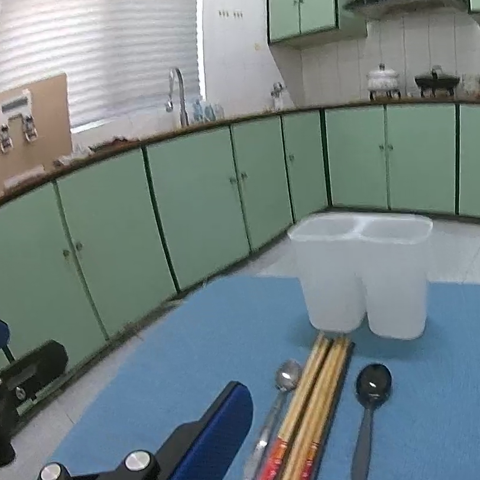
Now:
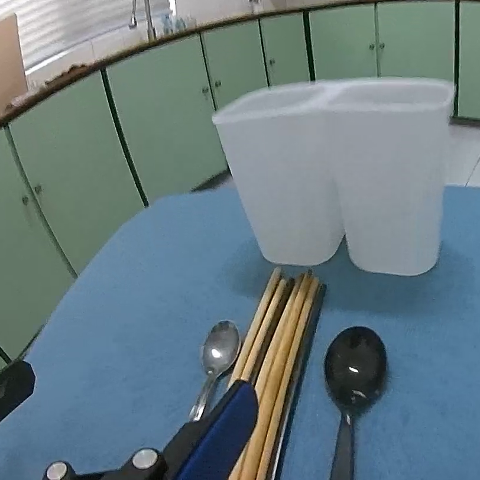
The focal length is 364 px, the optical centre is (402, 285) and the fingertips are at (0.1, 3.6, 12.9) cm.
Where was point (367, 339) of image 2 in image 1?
[381, 368]
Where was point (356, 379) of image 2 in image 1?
[374, 389]
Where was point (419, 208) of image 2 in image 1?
[413, 300]
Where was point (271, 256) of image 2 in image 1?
[317, 325]
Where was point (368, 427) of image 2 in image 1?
[381, 415]
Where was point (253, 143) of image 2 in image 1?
[313, 255]
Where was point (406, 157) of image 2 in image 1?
[406, 269]
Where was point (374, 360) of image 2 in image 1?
[385, 379]
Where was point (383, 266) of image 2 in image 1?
[390, 333]
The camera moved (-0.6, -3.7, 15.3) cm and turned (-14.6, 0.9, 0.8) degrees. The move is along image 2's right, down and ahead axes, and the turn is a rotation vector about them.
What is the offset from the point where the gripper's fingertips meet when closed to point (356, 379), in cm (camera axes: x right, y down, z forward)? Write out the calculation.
Same point in image 1: (374, 389)
Lens distortion: small
Without the rotation = (374, 389) rotated by (14.6, -0.9, -0.8) degrees = (370, 294)
Shift in y = 294 - 379 = -85 px
Pixels from centre = 294 - 285 = 9 px
Depth = (focal length * move down - pixels from centre * move ahead) / shift = (364 * (-3.7) - 9 * 15.3) / (-85) = (-1346.8 - 137.7) / (-85) = -1484.5 / (-85) = 17.5 cm
Right of the camera: about -2.3 cm
Down from the camera: about 4.7 cm
Offset = (right, down, depth) - fingertips = (-2.3, 4.7, 17.5) - (0.1, 3.6, 12.9) = (-2.4, 1.1, 4.6) cm
Between the fingers? no
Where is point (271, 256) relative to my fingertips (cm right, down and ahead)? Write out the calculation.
Same point in image 1: (317, 325)
Lens distortion: too large to triangulate
Depth by eye: about 26.2 cm
Right of the camera: about -9.9 cm
Down from the camera: about -2.2 cm
Offset = (right, down, depth) - fingertips = (-9.9, -2.2, 26.2) - (0.1, 3.6, 12.9) = (-10.0, -5.8, 13.3) cm
Between the fingers? no
